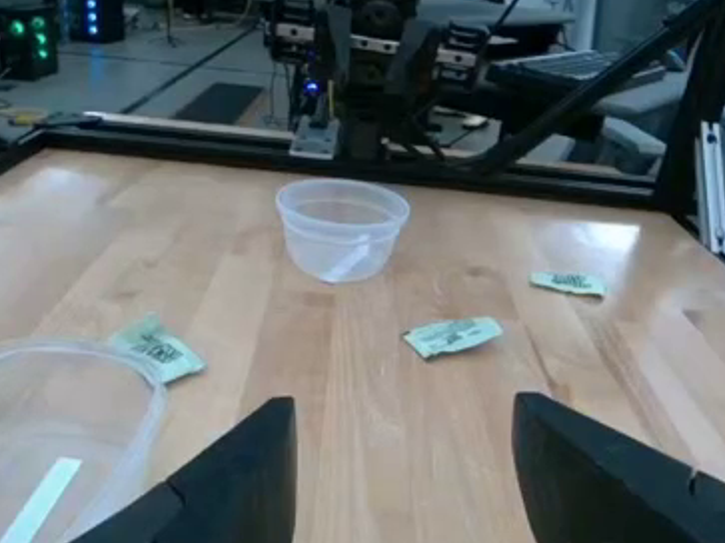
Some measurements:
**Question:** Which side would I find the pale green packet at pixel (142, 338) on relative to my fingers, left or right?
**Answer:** left

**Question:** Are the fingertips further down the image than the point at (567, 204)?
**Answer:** yes

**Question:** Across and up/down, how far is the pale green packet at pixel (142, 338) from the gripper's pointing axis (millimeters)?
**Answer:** left by 139 mm, down by 109 mm

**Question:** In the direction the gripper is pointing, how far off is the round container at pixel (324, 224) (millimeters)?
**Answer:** 383 mm

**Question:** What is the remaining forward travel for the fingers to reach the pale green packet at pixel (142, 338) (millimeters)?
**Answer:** 287 mm

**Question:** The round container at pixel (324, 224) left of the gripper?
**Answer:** yes

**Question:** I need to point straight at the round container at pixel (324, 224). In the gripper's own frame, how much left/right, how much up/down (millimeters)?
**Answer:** left by 24 mm, down by 56 mm

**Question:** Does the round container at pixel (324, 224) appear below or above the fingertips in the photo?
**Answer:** above

